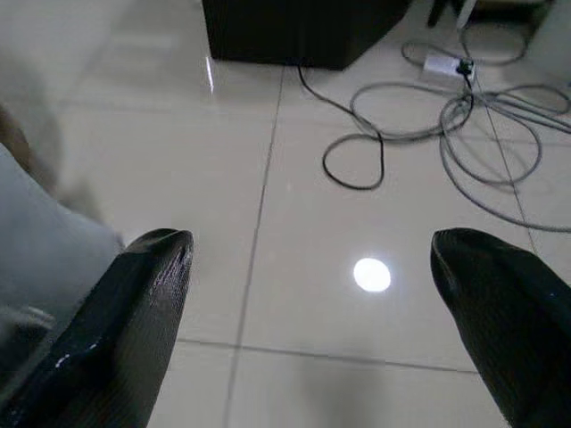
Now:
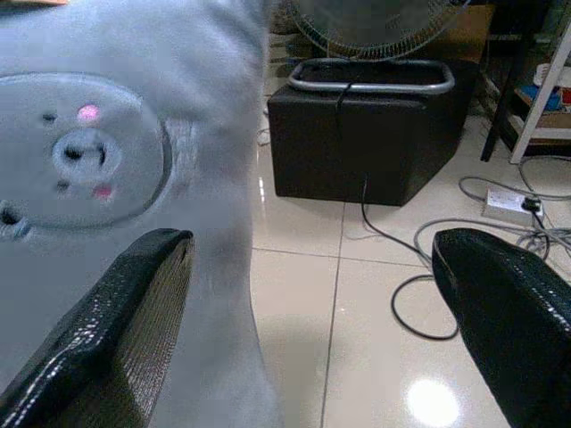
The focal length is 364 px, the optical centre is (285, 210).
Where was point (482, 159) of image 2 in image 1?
[428, 23]
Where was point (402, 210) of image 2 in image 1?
[343, 75]
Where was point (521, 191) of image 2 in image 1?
[458, 55]
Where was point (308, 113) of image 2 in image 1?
out of view
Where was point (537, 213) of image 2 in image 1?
[468, 76]
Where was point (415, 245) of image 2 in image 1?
[350, 108]
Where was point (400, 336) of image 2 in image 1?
[328, 188]
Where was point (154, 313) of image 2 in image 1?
on the gripper
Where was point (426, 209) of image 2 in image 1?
[365, 73]
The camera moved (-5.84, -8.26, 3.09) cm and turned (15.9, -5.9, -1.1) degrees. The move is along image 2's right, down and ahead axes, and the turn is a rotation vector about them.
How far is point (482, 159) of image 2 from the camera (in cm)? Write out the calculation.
Same point in image 1: (428, 23)
Lens distortion: small
With the camera's turn undone = (428, 23) rotated by (-15.9, 5.9, 1.1) degrees = (460, 135)
Disparity in y = 135 − 159 = -24 px
Pixels from centre = 135 − 210 = -75 px
Depth = (focal length × move down − pixels from centre × move ahead) ÷ disparity = (364 × (-8.26) − (-75) × 3.09) ÷ (-24) = (-3006.64 − (-231.75)) ÷ (-24) = -2774.89 ÷ (-24) = 115.6 cm
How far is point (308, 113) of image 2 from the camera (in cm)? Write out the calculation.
Same point in image 1: out of view, so can't triangulate
Estimated depth ≈ 89.4 cm
